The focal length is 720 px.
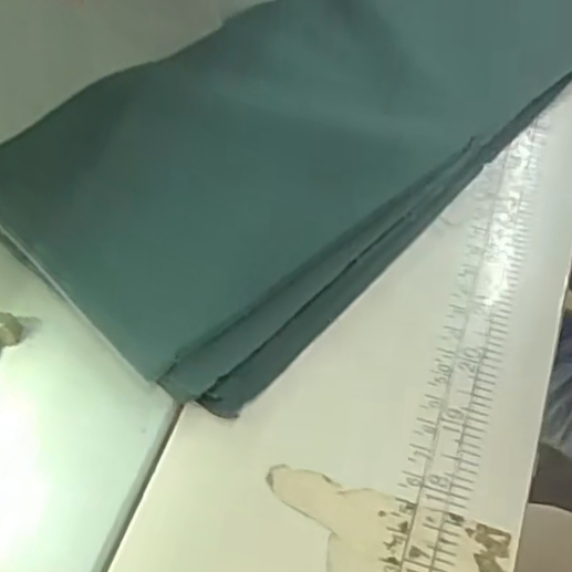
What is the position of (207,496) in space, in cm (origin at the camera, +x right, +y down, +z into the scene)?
(-2.6, 6.9, 23.3)

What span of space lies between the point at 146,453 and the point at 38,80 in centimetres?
26.0

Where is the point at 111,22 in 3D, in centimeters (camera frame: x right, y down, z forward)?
(-8.5, -12.8, 37.8)

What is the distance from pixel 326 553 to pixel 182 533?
0.047 m

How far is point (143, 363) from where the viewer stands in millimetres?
250

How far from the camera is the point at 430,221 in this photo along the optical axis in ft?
0.984

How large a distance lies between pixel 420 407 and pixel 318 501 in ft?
0.166

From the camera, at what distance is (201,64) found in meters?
0.328

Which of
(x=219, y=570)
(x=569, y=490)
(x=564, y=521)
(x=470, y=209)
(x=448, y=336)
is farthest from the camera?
(x=569, y=490)

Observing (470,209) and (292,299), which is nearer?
(292,299)

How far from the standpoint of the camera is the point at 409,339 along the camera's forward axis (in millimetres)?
265

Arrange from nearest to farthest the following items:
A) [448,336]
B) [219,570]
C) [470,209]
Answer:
1. [219,570]
2. [448,336]
3. [470,209]

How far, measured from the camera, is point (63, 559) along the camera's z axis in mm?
221

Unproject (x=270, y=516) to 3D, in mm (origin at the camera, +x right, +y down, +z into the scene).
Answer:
(-5, 75, 228)

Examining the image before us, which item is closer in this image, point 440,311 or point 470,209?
point 440,311

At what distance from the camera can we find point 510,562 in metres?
0.217

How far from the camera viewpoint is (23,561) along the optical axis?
8.67 inches

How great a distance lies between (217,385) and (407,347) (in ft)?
0.234

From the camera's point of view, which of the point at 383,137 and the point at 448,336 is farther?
the point at 383,137

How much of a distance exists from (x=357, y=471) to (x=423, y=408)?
34 millimetres

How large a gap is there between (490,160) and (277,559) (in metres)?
0.199

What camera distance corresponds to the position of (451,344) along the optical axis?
0.872 feet

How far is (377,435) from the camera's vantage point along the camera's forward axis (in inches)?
9.54
